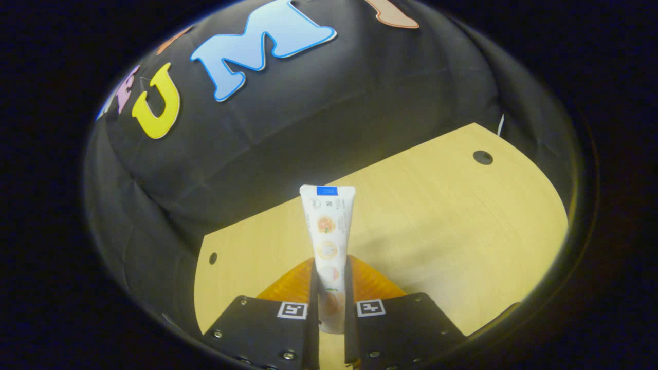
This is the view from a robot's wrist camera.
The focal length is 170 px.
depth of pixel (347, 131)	35.0 centimetres
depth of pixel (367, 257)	24.1 centimetres
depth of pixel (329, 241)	11.6 centimetres
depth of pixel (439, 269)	17.5 centimetres
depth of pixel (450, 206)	23.3 centimetres
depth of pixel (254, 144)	35.0 centimetres
